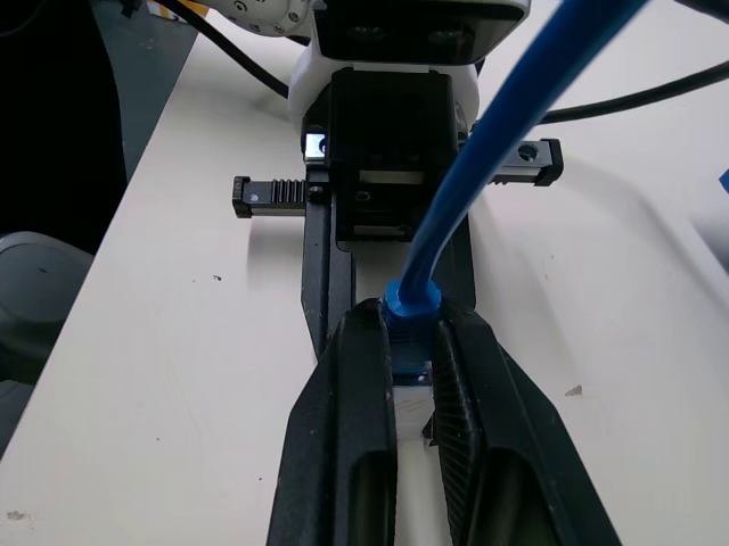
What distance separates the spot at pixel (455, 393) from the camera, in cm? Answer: I'd say 7 centimetres.
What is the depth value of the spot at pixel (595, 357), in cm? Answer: About 16 centimetres.
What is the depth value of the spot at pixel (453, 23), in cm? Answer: It's roughly 10 centimetres from the lens.
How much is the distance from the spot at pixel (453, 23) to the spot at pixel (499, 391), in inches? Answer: Around 3 inches.
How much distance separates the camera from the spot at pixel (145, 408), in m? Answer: It's roughly 0.14 metres from the lens.
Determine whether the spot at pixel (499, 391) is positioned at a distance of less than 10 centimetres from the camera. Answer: Yes
